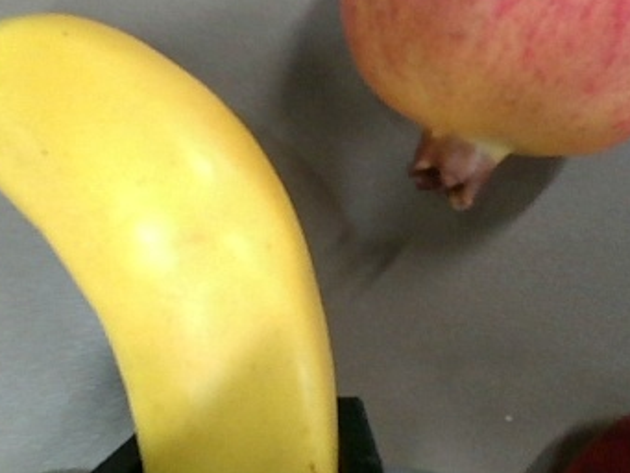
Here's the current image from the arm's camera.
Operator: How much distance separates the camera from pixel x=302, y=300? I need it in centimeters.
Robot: Maybe 12.0 centimeters.
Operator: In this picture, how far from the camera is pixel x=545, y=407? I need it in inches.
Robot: Around 7.4 inches.
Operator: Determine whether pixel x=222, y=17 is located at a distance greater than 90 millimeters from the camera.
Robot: Yes
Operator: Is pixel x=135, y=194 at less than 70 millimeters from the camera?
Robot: No
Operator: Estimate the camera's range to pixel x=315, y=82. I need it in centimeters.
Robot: I'd estimate 18.4 centimeters.
